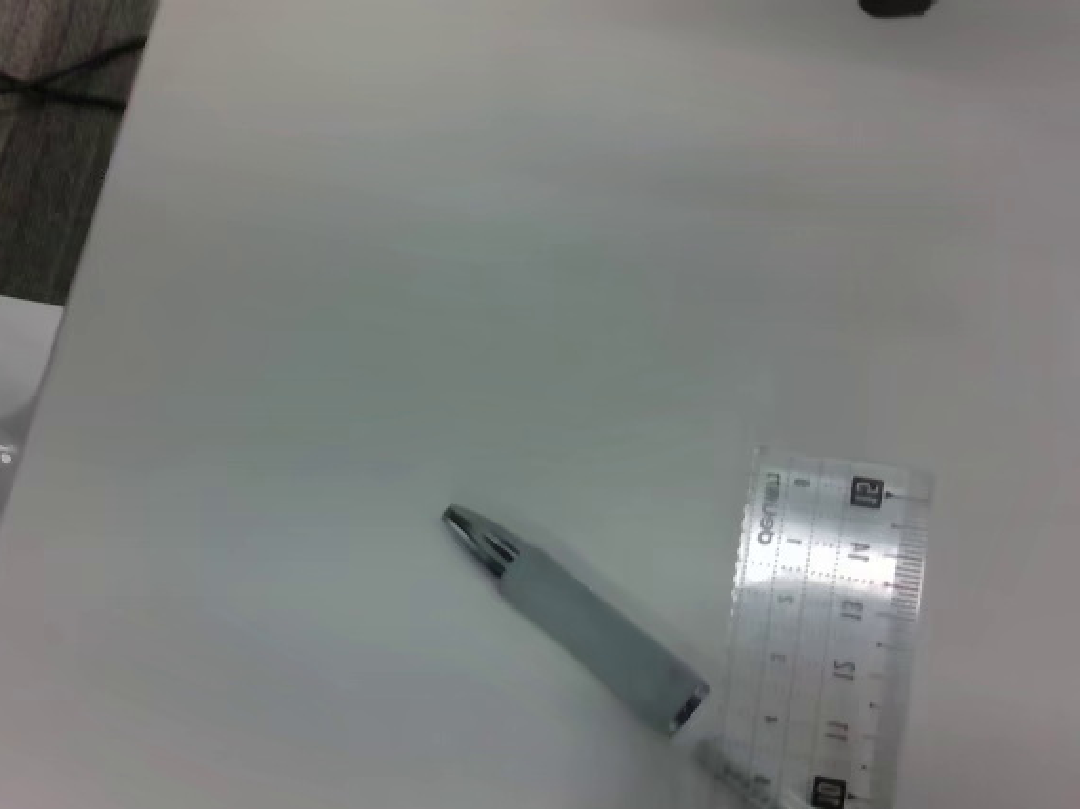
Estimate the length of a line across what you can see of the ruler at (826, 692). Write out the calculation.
Real size ~ 3.0 cm
Endpoints: (727, 680), (905, 702)
Apparent size = sqrt((905 - 727)**2 + (702 - 680)**2) = 179 px
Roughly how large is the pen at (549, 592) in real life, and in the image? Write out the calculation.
Real size ~ 5.7 cm
Endpoints: (452, 507), (690, 715)
Apparent size = sqrt((690 - 452)**2 + (715 - 507)**2) = 316 px
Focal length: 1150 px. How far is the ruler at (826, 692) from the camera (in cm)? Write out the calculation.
Depth = focal length * real size / apparent size = 1150 * 3.0 / 179 = 19.3 cm
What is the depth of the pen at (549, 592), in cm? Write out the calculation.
Depth = focal length * real size / apparent size = 1150 * 5.7 / 316 = 20.7 cm
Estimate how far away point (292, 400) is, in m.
0.223
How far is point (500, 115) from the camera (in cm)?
23.7
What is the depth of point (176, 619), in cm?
21.3
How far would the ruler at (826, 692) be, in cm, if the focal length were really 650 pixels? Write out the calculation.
Depth = focal length * real size / apparent size = 650 * 3.0 / 179 = 10.9 cm
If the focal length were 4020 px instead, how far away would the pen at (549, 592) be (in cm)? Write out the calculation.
Depth = focal length * real size / apparent size = 4020 * 5.7 / 316 = 72.5 cm
